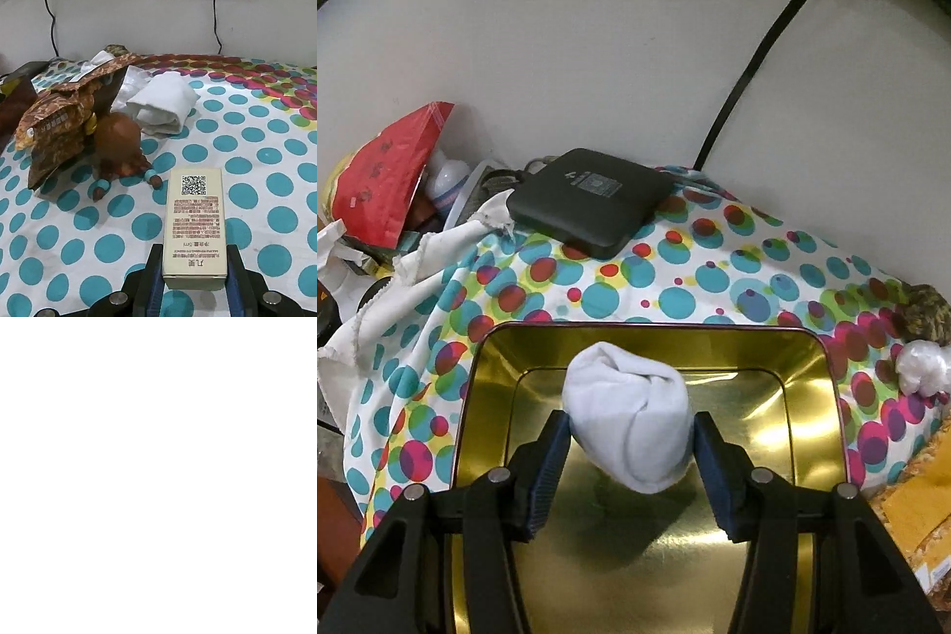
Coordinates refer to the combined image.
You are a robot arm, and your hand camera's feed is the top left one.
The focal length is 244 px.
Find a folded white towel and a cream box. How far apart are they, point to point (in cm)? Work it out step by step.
Folded white towel: pixel (167, 105), depth ≈ 22.6 cm
Cream box: pixel (195, 222), depth ≈ 11.5 cm
Gap across the image ≈ 10.0 cm
Depth gap = 22.6 - 11.5 = 11.1 cm
Total distance = sqrt(gap across the image^2 + depth gap^2) = sqrt(10.0^2 + 11.1^2) = 14.9 cm
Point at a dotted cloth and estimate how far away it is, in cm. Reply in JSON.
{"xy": [294, 198], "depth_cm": 19.0}
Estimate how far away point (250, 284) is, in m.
0.089
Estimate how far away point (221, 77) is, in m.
0.329
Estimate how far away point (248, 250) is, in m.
0.166
